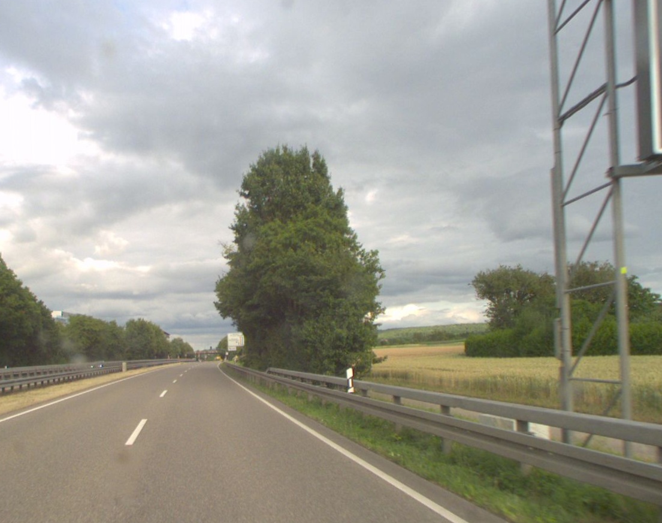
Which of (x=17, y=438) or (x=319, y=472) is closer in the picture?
(x=319, y=472)

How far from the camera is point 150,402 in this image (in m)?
17.8

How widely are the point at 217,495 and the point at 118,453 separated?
295cm

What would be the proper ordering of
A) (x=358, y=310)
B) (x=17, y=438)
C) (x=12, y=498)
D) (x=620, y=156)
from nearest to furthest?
(x=12, y=498) < (x=620, y=156) < (x=17, y=438) < (x=358, y=310)

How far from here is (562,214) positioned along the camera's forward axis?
7.96 meters

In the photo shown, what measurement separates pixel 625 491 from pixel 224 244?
43.7 metres

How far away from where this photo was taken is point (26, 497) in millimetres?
5350

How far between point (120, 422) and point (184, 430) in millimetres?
1980

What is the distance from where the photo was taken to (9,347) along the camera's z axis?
56.0 m

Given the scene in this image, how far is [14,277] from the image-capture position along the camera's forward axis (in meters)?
49.0

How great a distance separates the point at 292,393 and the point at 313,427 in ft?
29.4

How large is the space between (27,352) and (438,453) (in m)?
66.3

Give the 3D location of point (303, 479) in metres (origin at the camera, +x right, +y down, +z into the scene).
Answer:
(-0.33, 2.57, 6.83)

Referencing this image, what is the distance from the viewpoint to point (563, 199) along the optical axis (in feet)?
26.0

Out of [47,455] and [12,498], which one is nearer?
[12,498]

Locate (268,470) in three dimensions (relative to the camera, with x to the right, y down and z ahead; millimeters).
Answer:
(-804, 2645, 7275)

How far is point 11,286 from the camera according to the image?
161 ft

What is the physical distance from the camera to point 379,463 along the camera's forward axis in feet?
26.5

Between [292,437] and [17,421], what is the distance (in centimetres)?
679

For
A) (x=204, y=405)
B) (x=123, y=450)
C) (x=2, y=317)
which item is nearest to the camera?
(x=123, y=450)

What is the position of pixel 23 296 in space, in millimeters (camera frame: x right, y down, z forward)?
(-29553, 2827, 51237)

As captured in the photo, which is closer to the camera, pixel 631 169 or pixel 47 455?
pixel 631 169

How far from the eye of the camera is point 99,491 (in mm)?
5940
